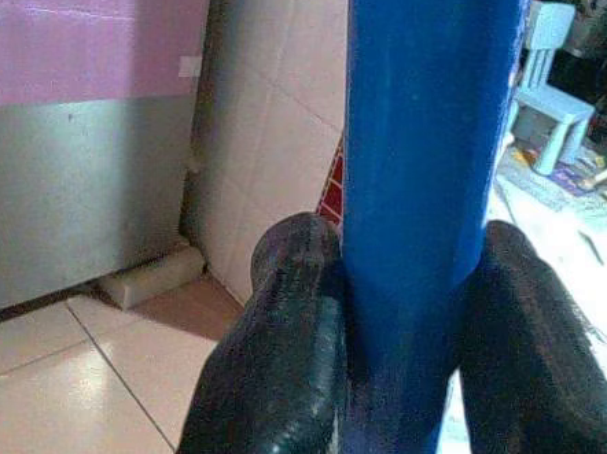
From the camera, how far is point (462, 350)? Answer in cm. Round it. 8 cm.
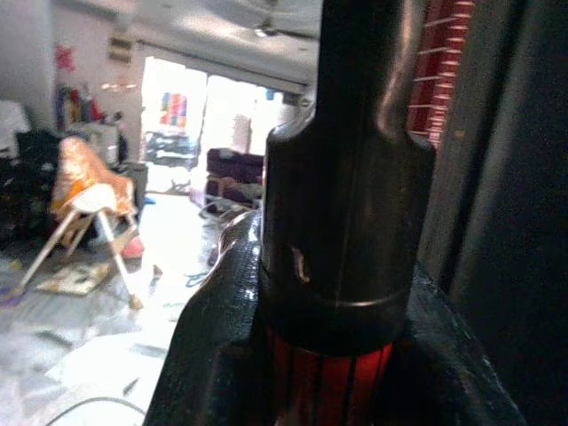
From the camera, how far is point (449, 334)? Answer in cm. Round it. 6 cm.
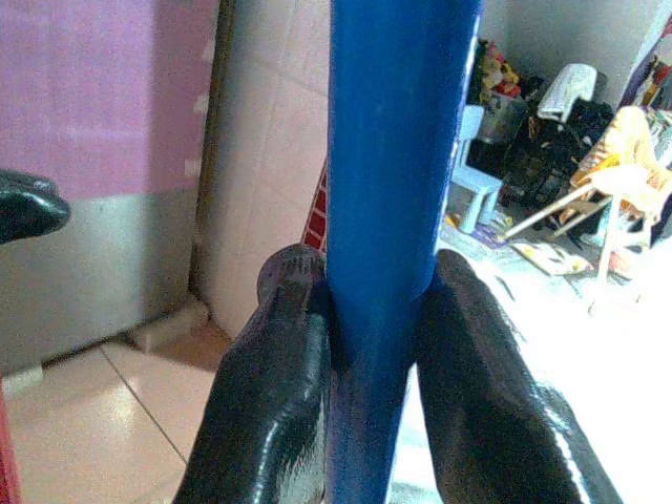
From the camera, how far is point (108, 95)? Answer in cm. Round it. 73 cm.
